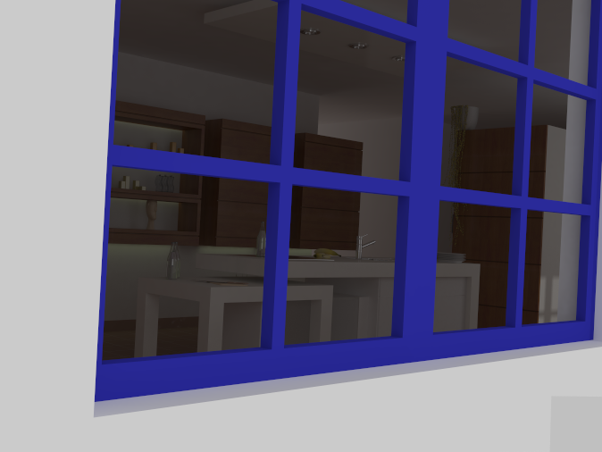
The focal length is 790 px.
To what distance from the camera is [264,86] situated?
8.24m

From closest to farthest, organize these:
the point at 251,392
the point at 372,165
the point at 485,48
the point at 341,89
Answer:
the point at 251,392 → the point at 485,48 → the point at 341,89 → the point at 372,165

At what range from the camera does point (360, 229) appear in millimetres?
10565

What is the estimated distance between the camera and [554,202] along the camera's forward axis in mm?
2168

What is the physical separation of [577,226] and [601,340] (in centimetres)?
34

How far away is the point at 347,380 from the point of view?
4.91 feet

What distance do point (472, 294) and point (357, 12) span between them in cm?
484

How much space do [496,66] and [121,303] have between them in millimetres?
5676

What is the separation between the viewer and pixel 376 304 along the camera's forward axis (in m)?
5.48

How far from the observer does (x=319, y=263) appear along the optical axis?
4.98 meters

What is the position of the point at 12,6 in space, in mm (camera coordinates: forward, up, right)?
(1002, 281, -370)

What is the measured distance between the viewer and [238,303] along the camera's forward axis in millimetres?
4984

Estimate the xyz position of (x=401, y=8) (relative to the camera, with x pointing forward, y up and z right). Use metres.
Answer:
(5.29, 1.45, 0.67)

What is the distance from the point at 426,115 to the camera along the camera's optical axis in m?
1.76

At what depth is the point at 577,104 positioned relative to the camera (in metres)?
2.42

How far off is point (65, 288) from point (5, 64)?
0.30 metres

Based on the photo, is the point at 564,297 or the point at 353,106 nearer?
the point at 564,297

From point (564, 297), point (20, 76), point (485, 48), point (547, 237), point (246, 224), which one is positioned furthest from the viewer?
point (246, 224)

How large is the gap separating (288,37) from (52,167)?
0.58 metres

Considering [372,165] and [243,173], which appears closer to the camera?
[243,173]

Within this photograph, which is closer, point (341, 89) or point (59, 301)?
point (59, 301)

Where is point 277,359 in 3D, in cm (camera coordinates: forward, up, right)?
(146, -25, -4)

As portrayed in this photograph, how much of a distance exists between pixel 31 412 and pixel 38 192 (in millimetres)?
291
